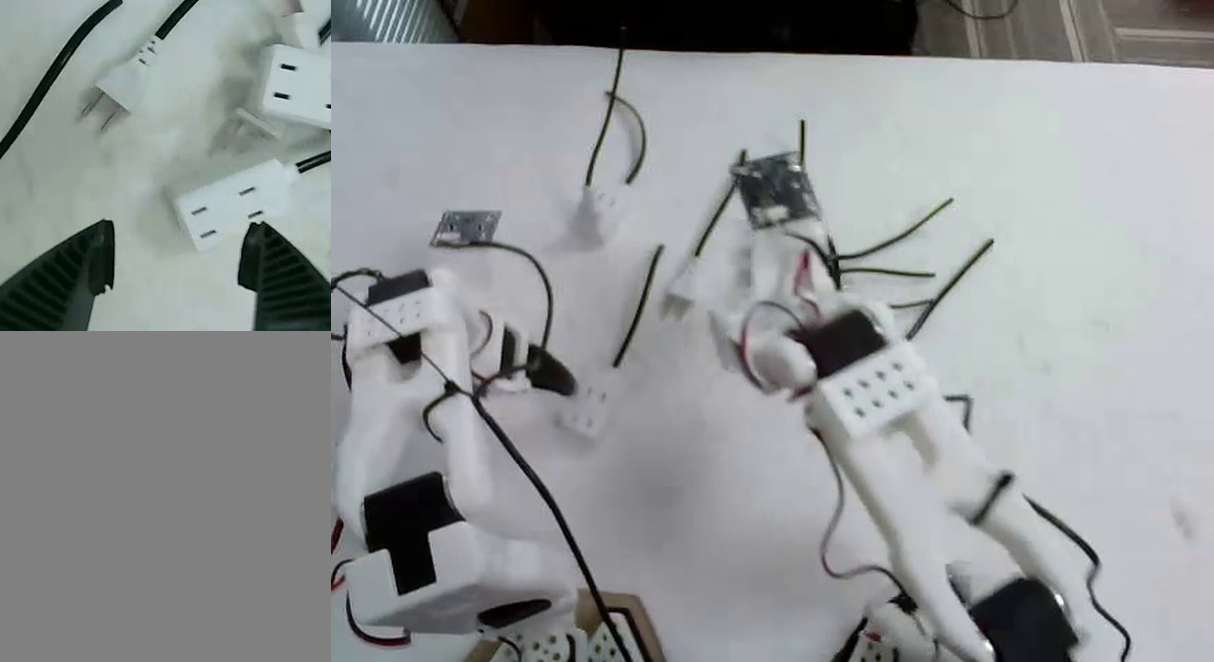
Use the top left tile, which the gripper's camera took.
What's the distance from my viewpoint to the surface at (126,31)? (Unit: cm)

Depth: 23 cm.

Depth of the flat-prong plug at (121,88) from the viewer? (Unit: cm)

I'd estimate 23 cm.

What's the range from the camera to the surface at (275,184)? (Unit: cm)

20 cm.

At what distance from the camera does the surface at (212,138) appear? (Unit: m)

Roughly 0.22 m from the viewpoint.

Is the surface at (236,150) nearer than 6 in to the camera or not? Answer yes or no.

No

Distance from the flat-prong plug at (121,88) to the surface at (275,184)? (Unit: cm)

Best guess: 9 cm.

